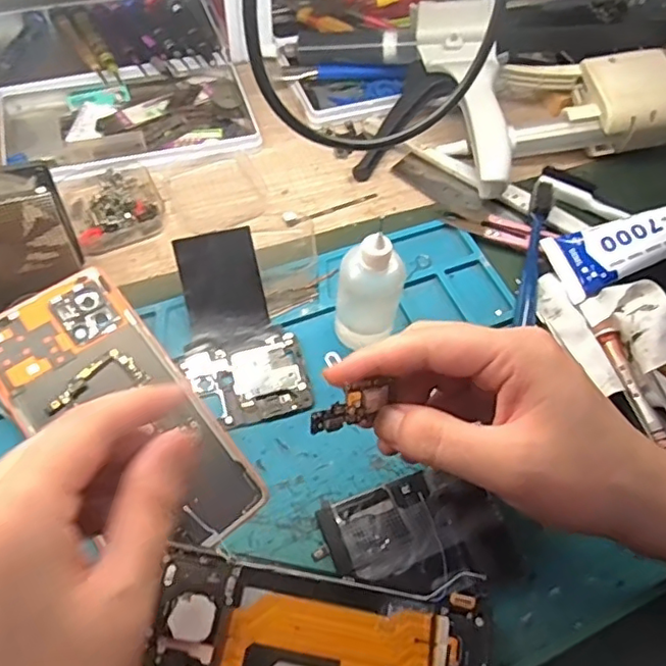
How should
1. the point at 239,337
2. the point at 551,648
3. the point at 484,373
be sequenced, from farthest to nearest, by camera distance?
the point at 239,337 → the point at 551,648 → the point at 484,373

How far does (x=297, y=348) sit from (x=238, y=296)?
0.150 ft

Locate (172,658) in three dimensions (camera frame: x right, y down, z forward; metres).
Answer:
(-0.068, 0.137, 0.259)

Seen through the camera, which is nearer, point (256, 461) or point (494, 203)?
point (256, 461)

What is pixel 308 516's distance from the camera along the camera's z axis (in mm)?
300

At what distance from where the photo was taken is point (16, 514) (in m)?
0.17

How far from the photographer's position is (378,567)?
28.1cm

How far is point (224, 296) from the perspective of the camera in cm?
34.4

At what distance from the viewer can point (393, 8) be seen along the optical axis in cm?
50.0

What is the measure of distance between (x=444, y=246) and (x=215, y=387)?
6.91 inches

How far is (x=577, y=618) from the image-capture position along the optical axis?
280 mm

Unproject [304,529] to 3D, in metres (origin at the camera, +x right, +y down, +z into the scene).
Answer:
(-0.014, 0.096, 0.296)

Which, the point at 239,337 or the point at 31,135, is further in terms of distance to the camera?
the point at 31,135

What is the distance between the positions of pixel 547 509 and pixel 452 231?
22.1 cm

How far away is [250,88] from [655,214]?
0.32 meters

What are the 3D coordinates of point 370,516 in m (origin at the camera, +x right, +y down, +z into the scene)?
(0.018, 0.089, 0.294)

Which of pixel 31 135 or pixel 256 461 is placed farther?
pixel 31 135

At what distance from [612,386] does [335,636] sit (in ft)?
0.65

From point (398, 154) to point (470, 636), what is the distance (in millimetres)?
320

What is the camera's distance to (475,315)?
365mm

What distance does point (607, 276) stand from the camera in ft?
1.20

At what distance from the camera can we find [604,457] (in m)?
0.22

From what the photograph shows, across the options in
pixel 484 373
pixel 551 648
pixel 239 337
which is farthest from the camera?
pixel 239 337
